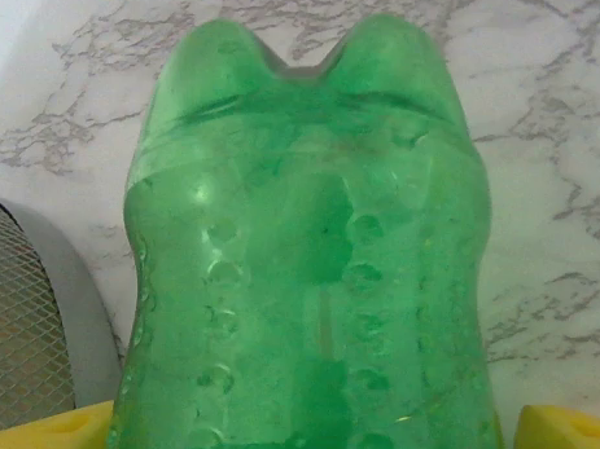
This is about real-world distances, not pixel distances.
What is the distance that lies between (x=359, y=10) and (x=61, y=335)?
0.377 ft

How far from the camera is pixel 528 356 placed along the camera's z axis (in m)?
0.096

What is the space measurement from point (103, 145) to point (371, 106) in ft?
0.411

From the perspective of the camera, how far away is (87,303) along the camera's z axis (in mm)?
148

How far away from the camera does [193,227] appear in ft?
0.238

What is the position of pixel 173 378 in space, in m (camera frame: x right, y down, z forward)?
(-0.017, 0.020, 0.068)

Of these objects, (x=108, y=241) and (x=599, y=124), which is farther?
(x=108, y=241)

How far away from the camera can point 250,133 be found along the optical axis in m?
0.074

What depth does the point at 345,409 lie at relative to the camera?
62mm

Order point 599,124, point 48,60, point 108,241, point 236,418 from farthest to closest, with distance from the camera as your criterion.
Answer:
point 48,60, point 108,241, point 599,124, point 236,418

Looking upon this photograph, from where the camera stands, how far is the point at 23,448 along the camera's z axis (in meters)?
0.073

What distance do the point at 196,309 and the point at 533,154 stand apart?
77 mm

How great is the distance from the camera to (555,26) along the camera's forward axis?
11.0cm

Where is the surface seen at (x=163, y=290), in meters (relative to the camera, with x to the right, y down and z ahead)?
(-0.019, 0.009, 0.074)

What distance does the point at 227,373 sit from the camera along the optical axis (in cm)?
6.5

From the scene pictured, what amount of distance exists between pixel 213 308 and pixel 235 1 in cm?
12.5

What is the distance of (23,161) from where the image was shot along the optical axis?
0.642 ft

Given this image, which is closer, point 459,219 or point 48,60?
point 459,219

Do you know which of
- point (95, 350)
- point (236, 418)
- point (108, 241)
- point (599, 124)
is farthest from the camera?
point (108, 241)

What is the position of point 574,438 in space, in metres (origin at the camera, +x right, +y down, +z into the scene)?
(0.041, 0.032, 0.073)

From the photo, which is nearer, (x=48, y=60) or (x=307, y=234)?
(x=307, y=234)

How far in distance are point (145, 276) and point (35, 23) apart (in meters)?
0.188

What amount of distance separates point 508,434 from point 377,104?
6.7 cm
